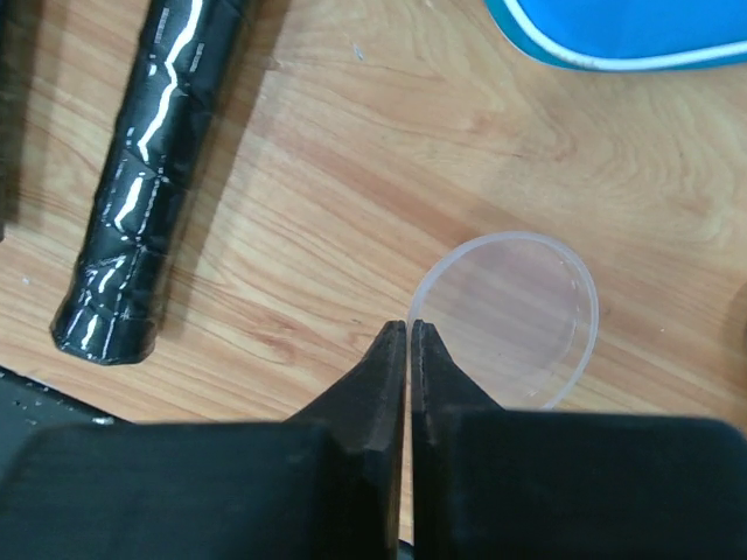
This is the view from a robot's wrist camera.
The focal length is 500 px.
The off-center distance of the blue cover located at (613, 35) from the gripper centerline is 61 millimeters to the right.
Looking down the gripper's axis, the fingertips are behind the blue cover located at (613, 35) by 53 millimeters.
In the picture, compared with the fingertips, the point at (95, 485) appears lower.
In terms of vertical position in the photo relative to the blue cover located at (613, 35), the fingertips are further down.
